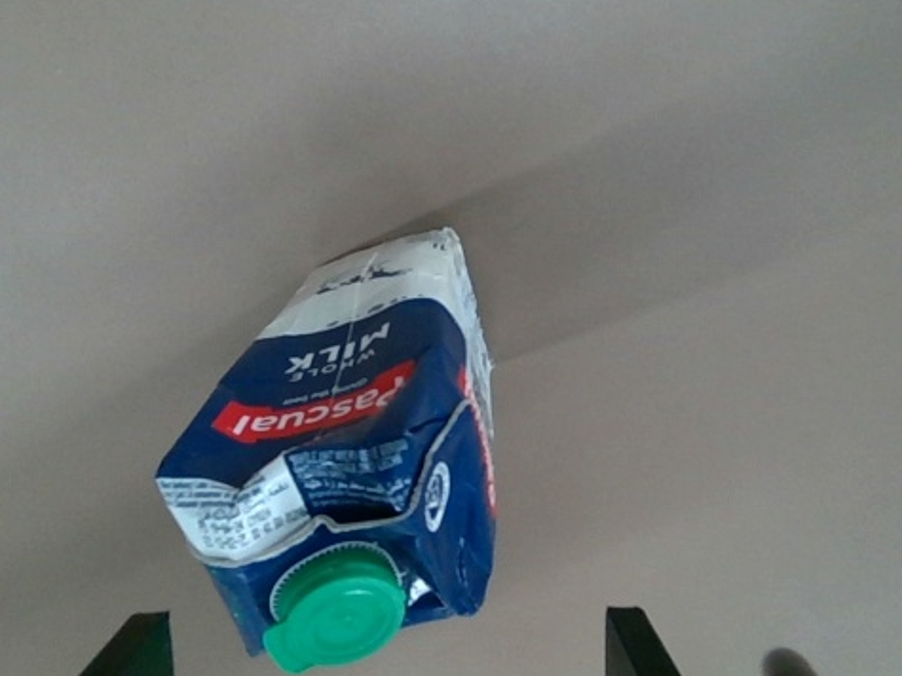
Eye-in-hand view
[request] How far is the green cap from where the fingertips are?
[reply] That's about 2.1 centimetres.
